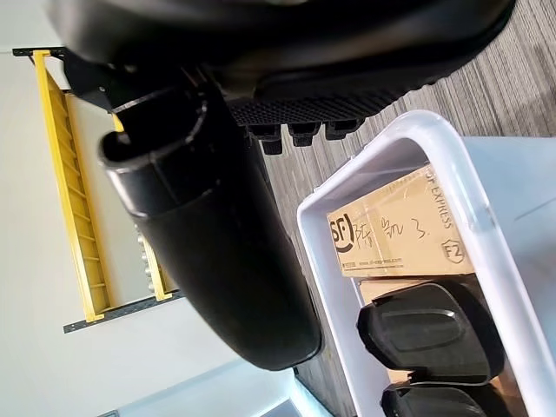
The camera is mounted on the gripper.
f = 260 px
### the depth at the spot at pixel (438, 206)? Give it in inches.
12.6 inches

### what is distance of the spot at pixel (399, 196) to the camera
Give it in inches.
14.6 inches

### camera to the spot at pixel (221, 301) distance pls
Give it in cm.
6.5 centimeters

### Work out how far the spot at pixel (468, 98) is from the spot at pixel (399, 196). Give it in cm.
44.0 centimeters

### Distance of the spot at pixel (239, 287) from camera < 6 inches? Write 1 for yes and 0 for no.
1

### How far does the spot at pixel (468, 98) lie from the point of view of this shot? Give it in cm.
60.9 centimeters

